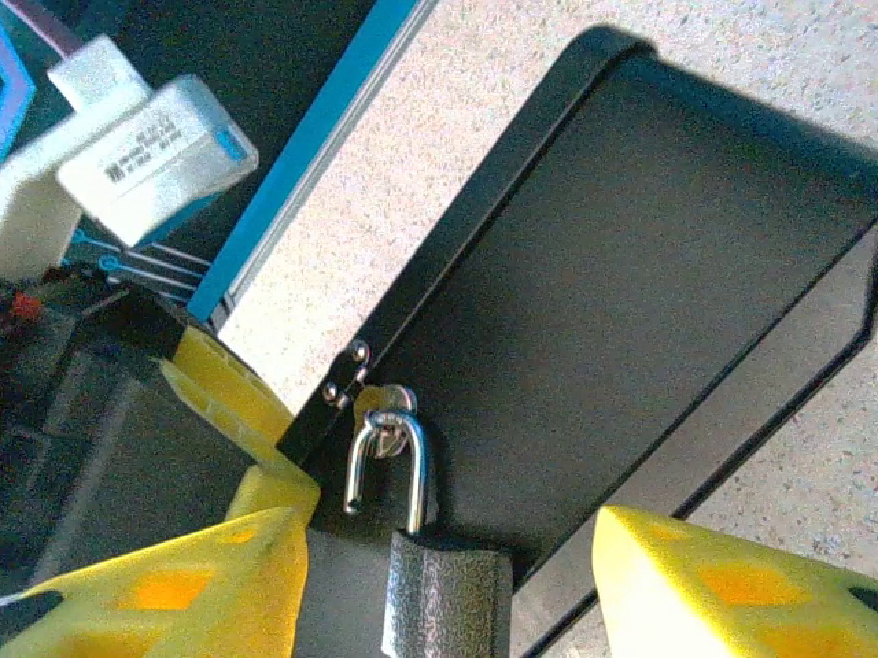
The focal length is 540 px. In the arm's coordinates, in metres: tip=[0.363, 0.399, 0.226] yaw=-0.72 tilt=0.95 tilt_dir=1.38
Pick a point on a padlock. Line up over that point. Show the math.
Padlock: pixel (449, 588)
Where the gripper would land: (541, 527)
Error right in the picture: about -0.018 m
Error up in the picture: about -0.013 m
Picture right, in the arm's axes = (cos(yaw), sin(yaw)) = (cos(-0.72), sin(-0.72)) = (0.752, -0.659)
Picture up, in the arm's axes = (-sin(yaw), cos(yaw)) = (0.659, 0.752)
Move = error right * picture right + error up * picture up = -0.018 * (0.752, -0.659) + (-0.013) * (0.659, 0.752) = (-0.022, 0.002) m
Goal = tip + move = (0.363, 0.399) + (-0.022, 0.002) = (0.341, 0.401) m
Length of the move = sqrt((-0.022)^2 + 0.002^2) = 0.022 m
Already lined up (within 0.02 m)? 0.022 >= 0.02, so no
